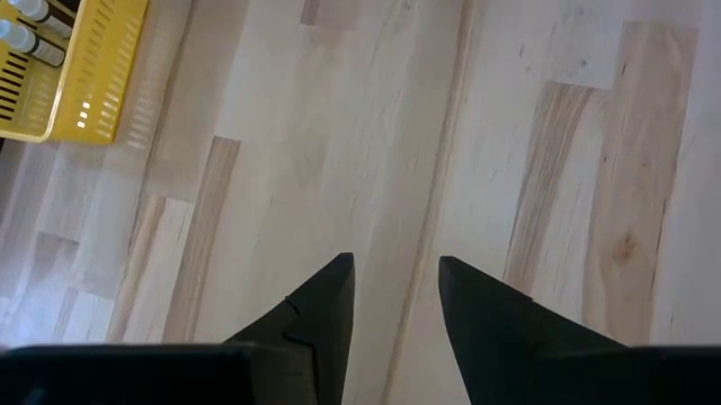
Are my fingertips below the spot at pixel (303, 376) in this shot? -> no
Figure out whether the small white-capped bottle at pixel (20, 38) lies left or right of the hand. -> left
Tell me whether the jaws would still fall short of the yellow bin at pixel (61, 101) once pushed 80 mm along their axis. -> yes
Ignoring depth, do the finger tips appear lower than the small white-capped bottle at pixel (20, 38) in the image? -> yes
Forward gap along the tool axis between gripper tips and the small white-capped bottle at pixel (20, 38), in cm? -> 19.3 cm
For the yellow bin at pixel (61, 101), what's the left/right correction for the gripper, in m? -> left 0.202 m
